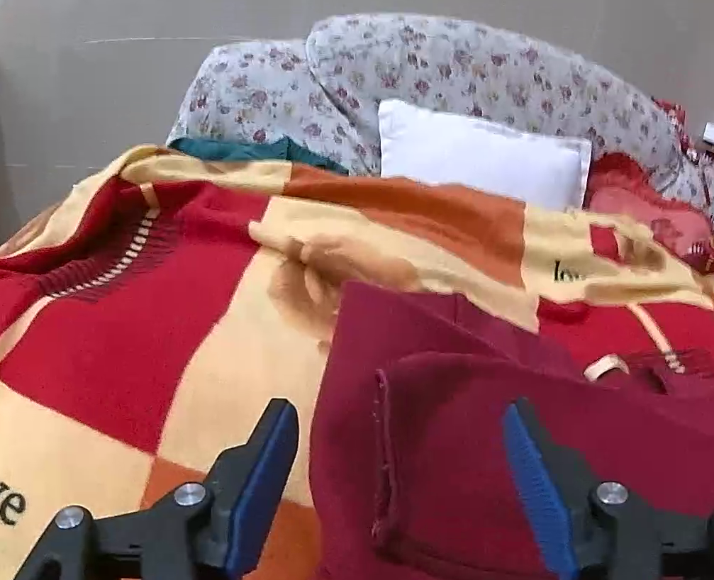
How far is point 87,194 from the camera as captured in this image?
33.6 centimetres

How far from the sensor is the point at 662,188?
2.671ft

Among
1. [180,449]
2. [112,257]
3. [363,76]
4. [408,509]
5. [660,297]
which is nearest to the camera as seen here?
[408,509]

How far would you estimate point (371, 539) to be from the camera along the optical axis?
0.141 m

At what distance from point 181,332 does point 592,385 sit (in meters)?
0.221

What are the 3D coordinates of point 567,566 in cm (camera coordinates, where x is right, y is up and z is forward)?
(3.5, -4.8, 5.7)

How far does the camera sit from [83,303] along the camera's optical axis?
9.24 inches

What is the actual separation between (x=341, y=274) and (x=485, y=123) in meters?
0.581

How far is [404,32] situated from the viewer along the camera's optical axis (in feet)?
2.453

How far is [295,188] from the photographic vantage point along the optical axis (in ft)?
1.325

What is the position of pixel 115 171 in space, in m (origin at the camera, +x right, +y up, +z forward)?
(-0.224, 0.108, 0.347)

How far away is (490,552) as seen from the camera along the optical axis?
0.138m

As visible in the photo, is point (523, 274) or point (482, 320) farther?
point (523, 274)

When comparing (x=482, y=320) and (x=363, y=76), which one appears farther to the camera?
(x=363, y=76)

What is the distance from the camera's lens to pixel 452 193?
0.444 m

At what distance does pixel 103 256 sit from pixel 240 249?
0.136 metres

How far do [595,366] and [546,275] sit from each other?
6.08 inches

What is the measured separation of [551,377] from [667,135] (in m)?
0.972

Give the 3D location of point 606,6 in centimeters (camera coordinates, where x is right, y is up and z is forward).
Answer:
(67.3, 80.6, 87.7)

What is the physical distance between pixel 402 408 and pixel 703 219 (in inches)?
36.86

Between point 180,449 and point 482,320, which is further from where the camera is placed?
point 482,320

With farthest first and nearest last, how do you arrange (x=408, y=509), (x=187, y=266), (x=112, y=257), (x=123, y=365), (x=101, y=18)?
(x=101, y=18) → (x=112, y=257) → (x=187, y=266) → (x=123, y=365) → (x=408, y=509)

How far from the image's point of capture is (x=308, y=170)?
1.448ft
